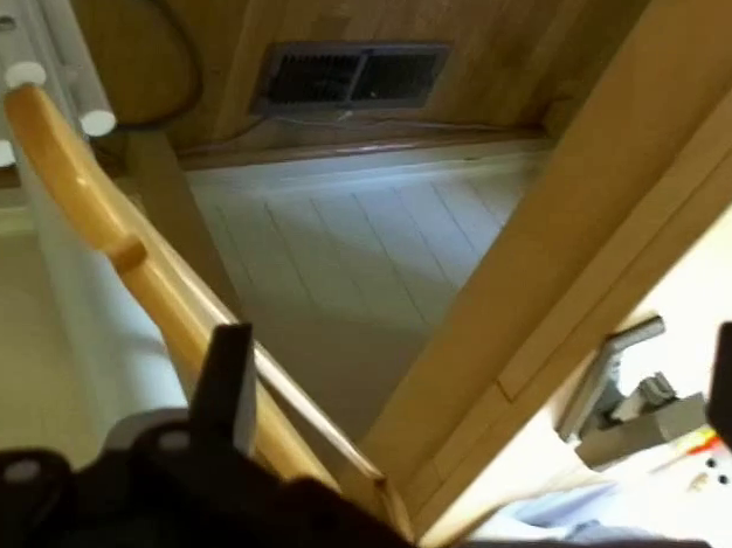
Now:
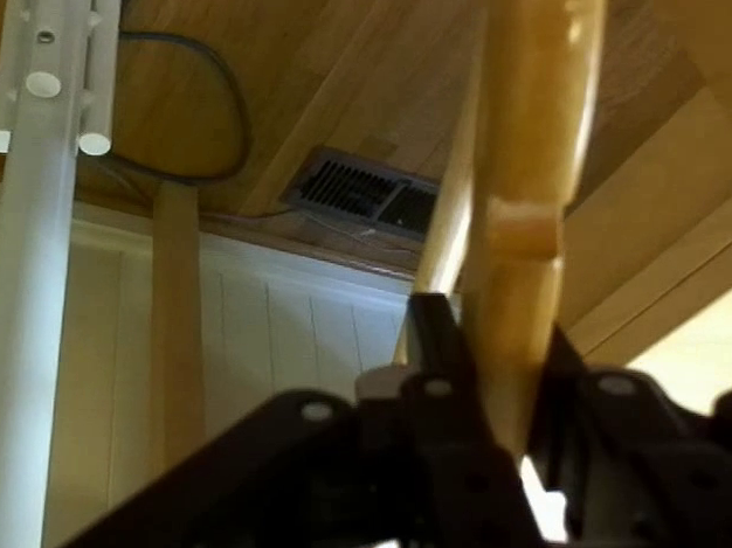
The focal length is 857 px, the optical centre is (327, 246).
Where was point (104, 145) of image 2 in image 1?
[109, 120]
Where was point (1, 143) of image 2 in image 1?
[3, 155]
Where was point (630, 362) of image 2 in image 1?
out of view
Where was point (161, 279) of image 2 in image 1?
[166, 232]
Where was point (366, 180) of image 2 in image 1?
[328, 63]
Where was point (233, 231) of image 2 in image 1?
[213, 161]
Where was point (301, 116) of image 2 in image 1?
[244, 19]
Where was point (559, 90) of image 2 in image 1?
moved
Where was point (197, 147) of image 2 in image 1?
[150, 87]
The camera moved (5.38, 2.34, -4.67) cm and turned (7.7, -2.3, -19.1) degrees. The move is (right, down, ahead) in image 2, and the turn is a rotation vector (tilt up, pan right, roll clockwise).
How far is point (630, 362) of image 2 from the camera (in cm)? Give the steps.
Match in image 1: out of view, so can't triangulate
Estimated depth ≈ 40.0 cm
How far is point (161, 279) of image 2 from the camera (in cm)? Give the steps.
Match in image 1: (166, 232)
Lens distortion: small
With the camera's turn undone = (166, 232) rotated by (-7.7, 2.3, 19.1) degrees = (195, 299)
Parallax in x = 195 - 161 = 34 px
Pixels from centre = 195 - 327 = -132 px
Depth = (focal length × move right - pixels from centre × move ahead) / parallax = (857 × 5.38 - (-132) × (-4.67)) / 34 = (4610.66 - 616.44) / 34 = 3994.22 / 34 = 117.5 cm
